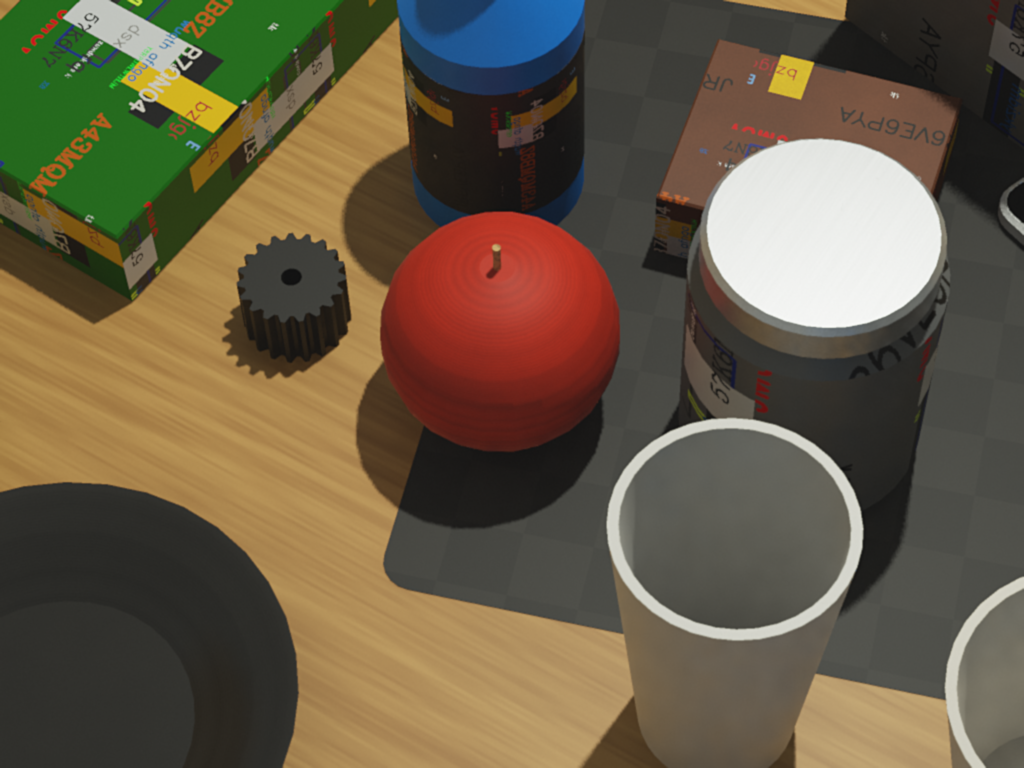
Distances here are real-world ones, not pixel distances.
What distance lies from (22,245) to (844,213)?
0.294 meters

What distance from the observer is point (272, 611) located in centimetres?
77.9

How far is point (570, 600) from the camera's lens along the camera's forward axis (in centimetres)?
80.3

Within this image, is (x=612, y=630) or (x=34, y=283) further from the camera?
(x=34, y=283)

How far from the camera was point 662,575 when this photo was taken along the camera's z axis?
2.455ft

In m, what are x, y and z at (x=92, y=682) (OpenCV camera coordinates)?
(-0.127, 0.091, 0.787)

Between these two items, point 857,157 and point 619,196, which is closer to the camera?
point 857,157

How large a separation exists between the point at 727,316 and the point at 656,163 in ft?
0.533

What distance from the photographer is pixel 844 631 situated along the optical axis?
0.795m

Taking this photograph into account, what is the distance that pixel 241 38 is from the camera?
0.882m

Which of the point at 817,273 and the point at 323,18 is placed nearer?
the point at 817,273

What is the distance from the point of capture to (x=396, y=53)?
92.5cm

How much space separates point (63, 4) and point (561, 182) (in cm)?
18.4

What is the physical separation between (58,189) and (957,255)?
11.79 inches

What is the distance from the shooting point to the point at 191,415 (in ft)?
2.766

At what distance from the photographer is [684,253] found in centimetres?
87.0

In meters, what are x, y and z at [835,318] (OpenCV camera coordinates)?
(0.091, -0.018, 0.728)
